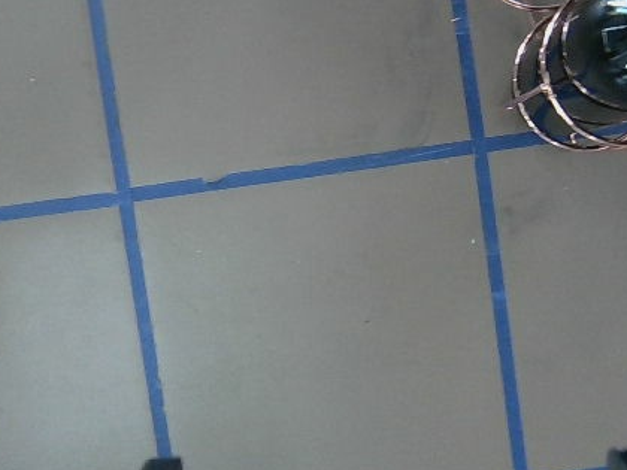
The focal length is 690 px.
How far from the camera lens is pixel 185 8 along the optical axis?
463 millimetres

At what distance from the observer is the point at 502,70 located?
0.457 m

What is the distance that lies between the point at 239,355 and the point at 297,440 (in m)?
0.072

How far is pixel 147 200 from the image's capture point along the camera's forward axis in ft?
1.564

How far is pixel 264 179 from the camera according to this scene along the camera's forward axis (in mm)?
471

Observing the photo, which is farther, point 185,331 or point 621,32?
point 185,331

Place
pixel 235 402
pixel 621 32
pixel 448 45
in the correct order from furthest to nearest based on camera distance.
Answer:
pixel 235 402
pixel 448 45
pixel 621 32

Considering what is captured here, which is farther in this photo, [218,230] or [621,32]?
[218,230]

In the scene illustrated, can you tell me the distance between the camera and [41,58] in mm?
471

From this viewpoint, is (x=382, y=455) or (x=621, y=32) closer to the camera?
(x=621, y=32)

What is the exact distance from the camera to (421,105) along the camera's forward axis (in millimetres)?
462

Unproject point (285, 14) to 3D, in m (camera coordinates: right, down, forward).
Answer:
(-0.019, -0.149, 0.460)

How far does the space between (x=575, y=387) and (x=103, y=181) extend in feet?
1.163

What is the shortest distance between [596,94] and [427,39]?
0.164 meters

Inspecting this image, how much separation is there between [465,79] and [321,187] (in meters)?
0.121

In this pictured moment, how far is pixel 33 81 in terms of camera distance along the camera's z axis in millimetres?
473

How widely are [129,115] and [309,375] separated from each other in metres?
0.217

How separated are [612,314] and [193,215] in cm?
29.6

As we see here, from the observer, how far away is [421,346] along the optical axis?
477mm

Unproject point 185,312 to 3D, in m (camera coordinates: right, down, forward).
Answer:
(-0.088, 0.053, 0.483)

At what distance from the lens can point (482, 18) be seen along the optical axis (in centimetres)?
45.4

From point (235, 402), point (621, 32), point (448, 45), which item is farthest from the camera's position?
point (235, 402)

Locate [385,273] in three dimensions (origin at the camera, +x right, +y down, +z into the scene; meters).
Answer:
(0.050, 0.027, 0.474)
